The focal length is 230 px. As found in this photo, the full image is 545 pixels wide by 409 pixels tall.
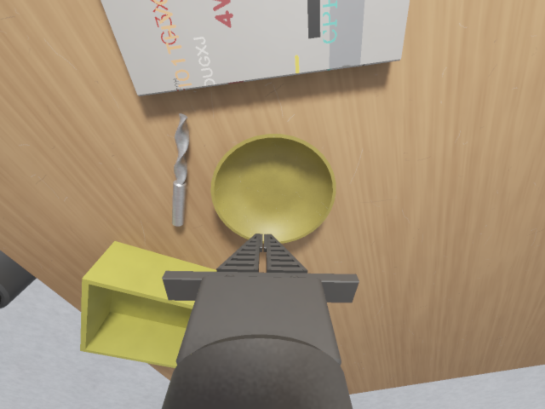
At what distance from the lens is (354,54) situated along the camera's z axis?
167 millimetres

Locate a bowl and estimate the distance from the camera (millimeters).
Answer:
(273, 187), 235 millimeters

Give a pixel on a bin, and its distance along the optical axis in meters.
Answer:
[133, 314], 0.345 meters

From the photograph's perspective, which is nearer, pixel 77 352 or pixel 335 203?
pixel 335 203

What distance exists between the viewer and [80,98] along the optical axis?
0.19m

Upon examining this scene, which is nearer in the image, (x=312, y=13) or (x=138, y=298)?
(x=312, y=13)

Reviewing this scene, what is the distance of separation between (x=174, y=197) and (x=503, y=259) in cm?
41.4

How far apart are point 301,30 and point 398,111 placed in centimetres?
10.8

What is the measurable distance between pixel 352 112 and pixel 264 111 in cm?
7.7

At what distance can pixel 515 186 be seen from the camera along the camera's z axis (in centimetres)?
24.3

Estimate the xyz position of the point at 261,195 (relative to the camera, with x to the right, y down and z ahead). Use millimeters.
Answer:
(-11, -9, 240)

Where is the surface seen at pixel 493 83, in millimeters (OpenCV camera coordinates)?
(185, -101, 192)

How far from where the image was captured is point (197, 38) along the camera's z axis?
161 millimetres

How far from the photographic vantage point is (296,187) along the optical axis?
9.28 inches

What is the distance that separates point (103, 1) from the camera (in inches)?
5.89

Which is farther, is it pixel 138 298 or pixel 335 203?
pixel 138 298

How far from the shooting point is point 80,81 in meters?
0.19

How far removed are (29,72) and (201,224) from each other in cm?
18.8

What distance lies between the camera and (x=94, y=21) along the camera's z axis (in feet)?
0.55
